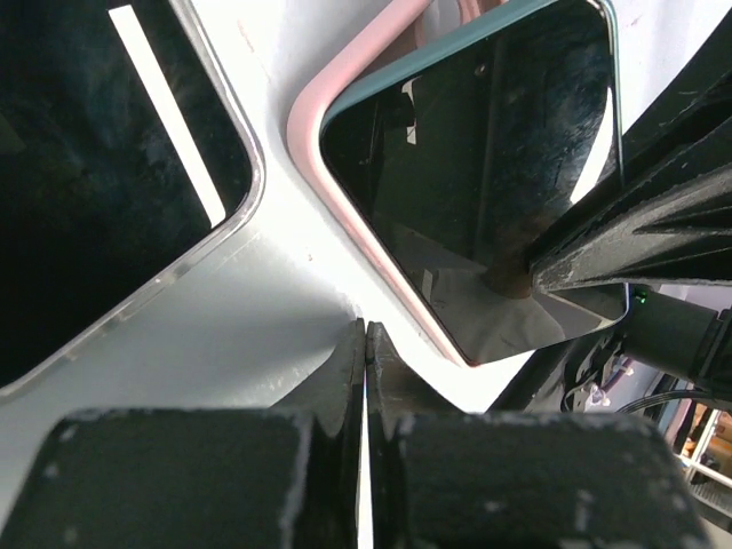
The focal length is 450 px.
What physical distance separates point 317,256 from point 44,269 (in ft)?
0.225

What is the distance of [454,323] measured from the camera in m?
0.173

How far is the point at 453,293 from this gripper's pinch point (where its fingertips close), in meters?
0.036

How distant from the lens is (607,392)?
0.449 m

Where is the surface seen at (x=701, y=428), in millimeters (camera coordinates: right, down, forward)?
(2895, 1313, 3860)

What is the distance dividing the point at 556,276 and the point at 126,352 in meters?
0.129

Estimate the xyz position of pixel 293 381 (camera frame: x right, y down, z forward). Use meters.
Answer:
(-0.024, 0.032, 0.140)

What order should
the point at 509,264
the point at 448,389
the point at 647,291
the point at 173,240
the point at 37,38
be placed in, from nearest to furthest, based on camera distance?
the point at 37,38, the point at 173,240, the point at 509,264, the point at 448,389, the point at 647,291

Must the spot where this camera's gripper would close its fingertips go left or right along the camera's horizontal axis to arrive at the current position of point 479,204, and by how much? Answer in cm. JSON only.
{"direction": "right", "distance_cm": 3.4}

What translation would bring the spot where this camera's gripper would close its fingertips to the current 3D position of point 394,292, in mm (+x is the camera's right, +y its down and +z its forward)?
(11, -13, 13)

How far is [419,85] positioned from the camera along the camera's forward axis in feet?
0.331

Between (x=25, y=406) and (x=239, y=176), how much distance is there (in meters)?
0.063

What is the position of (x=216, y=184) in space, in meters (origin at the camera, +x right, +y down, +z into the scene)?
(-0.032, -0.019, 0.093)

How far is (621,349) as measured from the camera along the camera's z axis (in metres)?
0.383

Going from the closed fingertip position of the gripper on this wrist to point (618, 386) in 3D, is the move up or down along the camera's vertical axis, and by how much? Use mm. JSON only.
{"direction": "down", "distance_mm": 99}

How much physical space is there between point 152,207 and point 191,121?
0.018 meters

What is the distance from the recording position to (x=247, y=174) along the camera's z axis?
9.7 cm

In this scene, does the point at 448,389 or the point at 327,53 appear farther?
the point at 448,389

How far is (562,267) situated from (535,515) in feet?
0.422

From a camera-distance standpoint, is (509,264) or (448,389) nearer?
(509,264)

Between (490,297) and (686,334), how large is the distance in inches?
10.81

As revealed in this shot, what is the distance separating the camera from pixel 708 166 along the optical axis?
4.38 inches

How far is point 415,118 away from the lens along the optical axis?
107 millimetres

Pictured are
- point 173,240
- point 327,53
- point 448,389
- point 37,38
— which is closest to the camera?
point 37,38

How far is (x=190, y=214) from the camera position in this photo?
91 mm

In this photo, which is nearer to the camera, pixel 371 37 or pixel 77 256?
pixel 77 256

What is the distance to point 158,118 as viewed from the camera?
0.266ft
